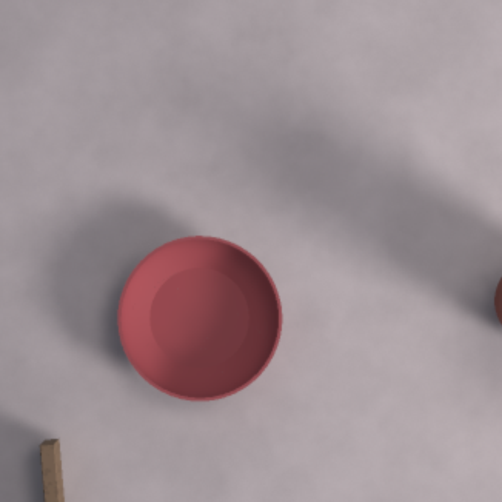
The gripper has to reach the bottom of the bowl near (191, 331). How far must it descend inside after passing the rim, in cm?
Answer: Approximately 2.5 cm.
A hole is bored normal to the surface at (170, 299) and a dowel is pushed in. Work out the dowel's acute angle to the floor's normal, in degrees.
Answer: Approximately 0°.
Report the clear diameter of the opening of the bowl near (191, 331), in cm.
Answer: Approximately 10.5 cm.
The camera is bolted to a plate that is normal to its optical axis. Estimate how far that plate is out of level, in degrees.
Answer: Approximately 5°.
